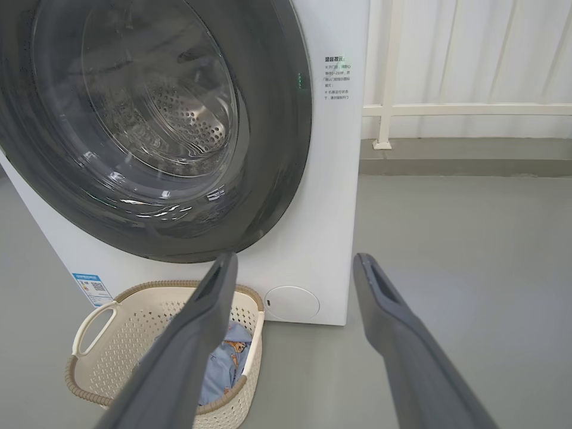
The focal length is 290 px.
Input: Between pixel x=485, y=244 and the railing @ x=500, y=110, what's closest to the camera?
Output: Pixel x=485, y=244
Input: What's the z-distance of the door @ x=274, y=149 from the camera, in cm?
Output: Approximately 35.3 centimeters
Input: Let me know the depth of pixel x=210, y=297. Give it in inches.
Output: Approximately 3.1 inches
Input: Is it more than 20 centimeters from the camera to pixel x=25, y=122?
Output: Yep
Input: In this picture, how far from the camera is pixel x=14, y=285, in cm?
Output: Approximately 75.8 centimeters
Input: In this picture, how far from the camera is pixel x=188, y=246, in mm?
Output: Approximately 455 millimeters
